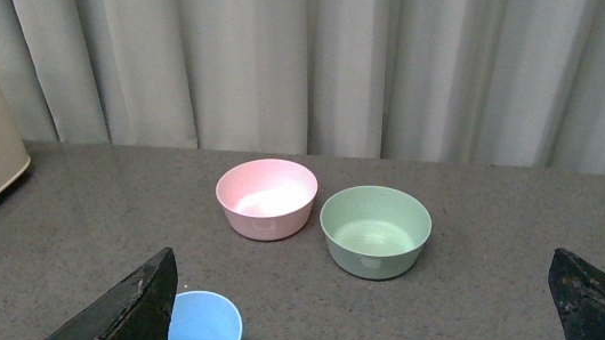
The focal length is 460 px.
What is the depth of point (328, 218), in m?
0.508
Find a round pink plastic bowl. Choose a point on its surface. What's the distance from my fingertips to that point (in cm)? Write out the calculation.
Where the fingertips would meet: at (352, 260), depth ~ 10.0 cm
Round pink plastic bowl: at (266, 195), depth ~ 59.1 cm
Ahead = object depth - fingertip depth = 59.1 - 10.0 = 49.1 cm
Right of the fingertips ~ -7.3 cm
Down from the fingertips ~ 2.6 cm
Total distance = sqrt(ahead**2 + right**2 + down**2) = sqrt(49.1**2 + (-7.3)**2 + 2.6**2) = 49.7 cm
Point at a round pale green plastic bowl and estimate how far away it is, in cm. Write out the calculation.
Position in the image: (376, 226)
Edges: (324, 232), (429, 232)
Span in pixels = 429 - 324 = 105 px
Physical span ~ 11.3 cm
Distance from the camera = focal length * physical span / span in pixels = 460 * 11.3 / 105 = 49.5 cm
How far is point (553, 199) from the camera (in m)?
0.599
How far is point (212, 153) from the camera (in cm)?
69.1
